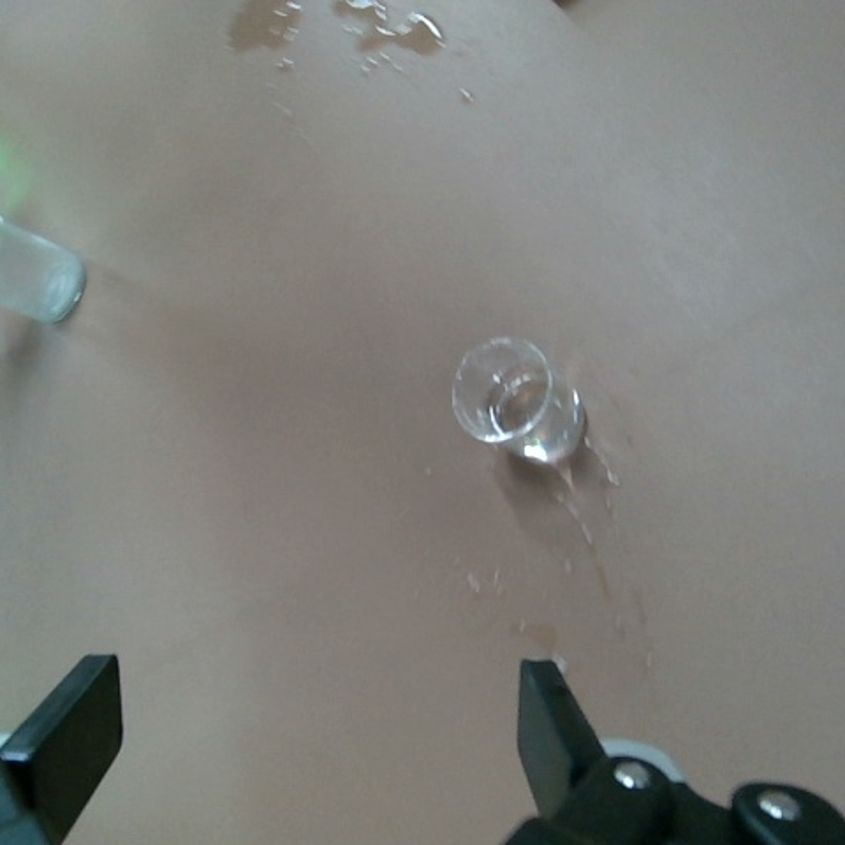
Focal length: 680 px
Operator: Exercise: find the lateral displacement from the fingertips to the cup at 513,400. Measure in cm. No need to be exact.
Robot: 9 centimetres right, roughly.
Operator: Please report the distance between the lens and the cup at 513,400. Measure in cm. No need to be exact.
Robot: Around 36 centimetres.
Operator: Does pointing the jaws straight at the cup at 513,400 require an upward or a downward shift in the gripper camera image?
Robot: Should be up.
